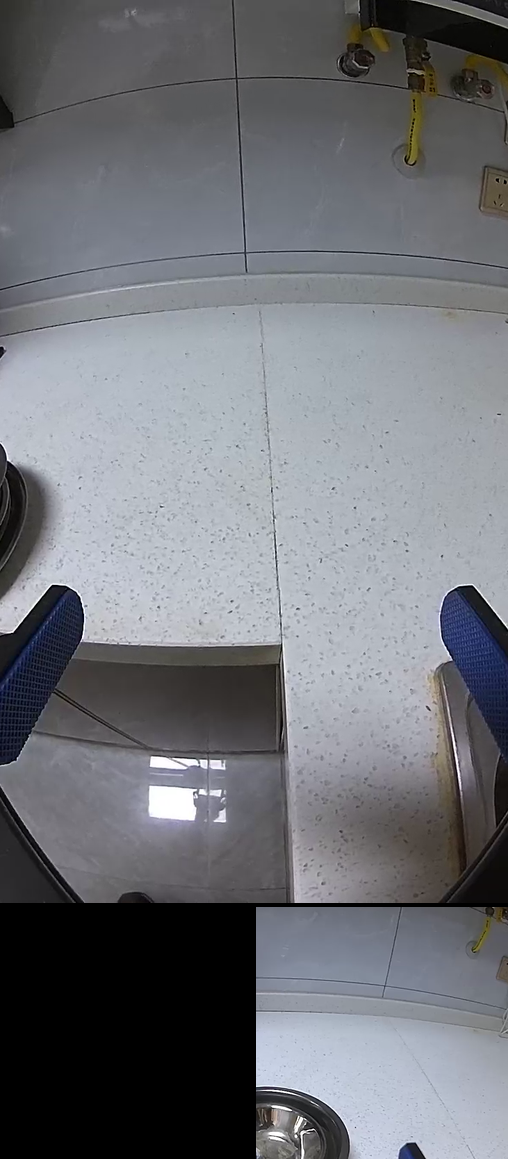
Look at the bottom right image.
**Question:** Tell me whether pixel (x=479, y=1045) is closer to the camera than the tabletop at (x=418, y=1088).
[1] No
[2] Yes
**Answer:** [1]

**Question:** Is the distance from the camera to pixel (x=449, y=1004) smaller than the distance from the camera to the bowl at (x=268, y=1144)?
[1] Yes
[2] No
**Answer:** [2]

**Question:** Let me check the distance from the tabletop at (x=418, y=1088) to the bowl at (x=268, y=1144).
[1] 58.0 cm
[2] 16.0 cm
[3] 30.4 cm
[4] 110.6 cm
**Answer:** [3]

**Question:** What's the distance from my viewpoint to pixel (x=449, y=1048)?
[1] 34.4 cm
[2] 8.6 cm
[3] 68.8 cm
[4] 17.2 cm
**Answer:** [3]

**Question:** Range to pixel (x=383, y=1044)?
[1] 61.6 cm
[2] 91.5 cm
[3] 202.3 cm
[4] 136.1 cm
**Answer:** [1]

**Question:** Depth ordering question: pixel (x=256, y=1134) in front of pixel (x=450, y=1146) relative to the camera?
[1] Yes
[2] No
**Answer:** [1]

